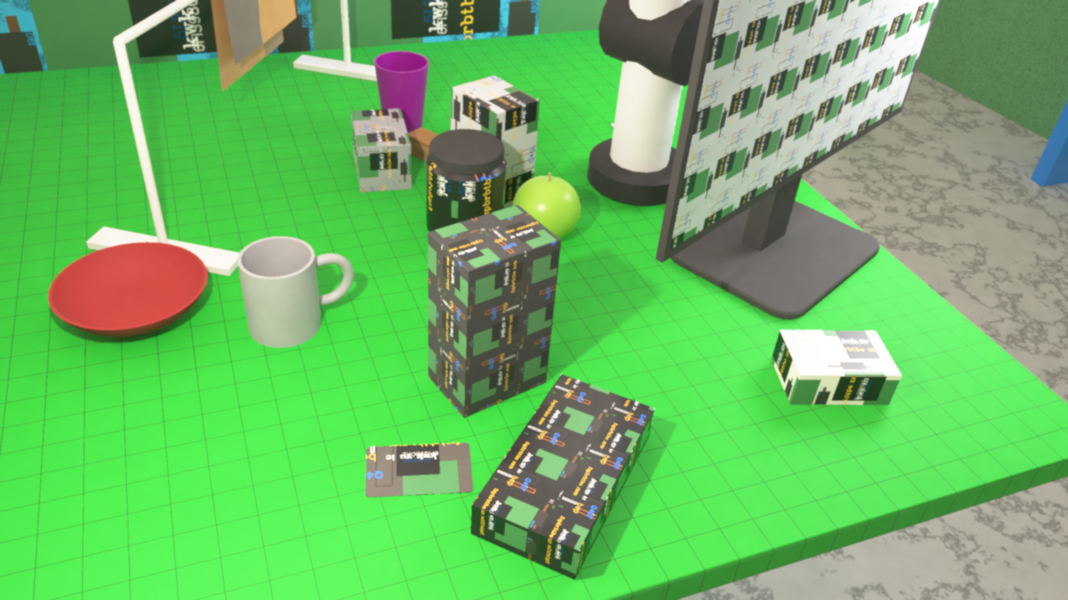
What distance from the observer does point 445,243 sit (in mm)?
707

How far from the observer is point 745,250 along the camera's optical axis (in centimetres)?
100.5

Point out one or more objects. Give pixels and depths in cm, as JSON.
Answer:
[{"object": "box", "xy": [834, 367], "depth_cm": 80.9}]

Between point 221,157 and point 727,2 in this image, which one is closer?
point 727,2

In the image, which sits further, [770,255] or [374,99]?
[374,99]

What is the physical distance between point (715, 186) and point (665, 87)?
247 mm

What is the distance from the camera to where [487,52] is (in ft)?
4.701

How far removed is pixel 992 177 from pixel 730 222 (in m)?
2.583

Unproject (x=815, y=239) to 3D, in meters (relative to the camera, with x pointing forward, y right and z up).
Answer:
(1.034, 0.329, 0.071)

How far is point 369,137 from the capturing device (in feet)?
3.439

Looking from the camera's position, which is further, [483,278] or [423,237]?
[423,237]

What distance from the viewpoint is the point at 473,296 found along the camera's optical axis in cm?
69.9

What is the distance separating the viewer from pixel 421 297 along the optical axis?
911 mm

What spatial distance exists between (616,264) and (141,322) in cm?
48.9

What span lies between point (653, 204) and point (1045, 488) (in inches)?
57.62

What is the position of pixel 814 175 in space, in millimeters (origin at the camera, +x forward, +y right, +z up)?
(3098, 982, 436)

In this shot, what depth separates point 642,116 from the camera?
1038 mm

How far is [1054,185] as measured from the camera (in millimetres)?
3166
